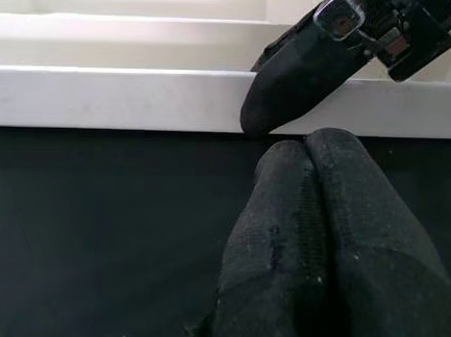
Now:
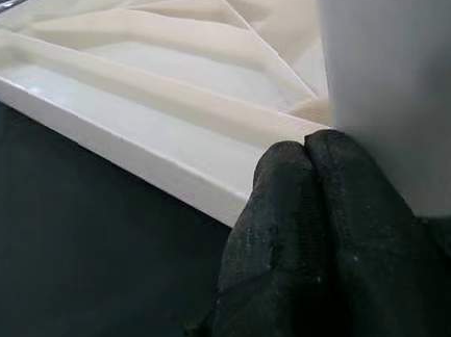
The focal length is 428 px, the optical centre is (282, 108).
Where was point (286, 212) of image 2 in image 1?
on the gripper
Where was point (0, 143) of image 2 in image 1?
out of view
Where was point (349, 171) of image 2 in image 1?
on the gripper
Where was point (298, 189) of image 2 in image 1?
on the gripper
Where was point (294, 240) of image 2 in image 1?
on the gripper
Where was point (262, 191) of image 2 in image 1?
on the gripper
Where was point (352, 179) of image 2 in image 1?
on the gripper
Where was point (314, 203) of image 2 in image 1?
on the gripper
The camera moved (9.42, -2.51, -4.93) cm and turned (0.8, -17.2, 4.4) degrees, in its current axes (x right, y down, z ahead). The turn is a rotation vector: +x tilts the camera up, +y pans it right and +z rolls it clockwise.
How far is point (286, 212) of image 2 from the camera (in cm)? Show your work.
In image 1: it moves with the camera, so can't triangulate
Depth by eye ≈ 6.4 cm
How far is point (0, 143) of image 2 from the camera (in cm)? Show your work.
In image 1: out of view, so can't triangulate
Depth by eye ≈ 30.3 cm
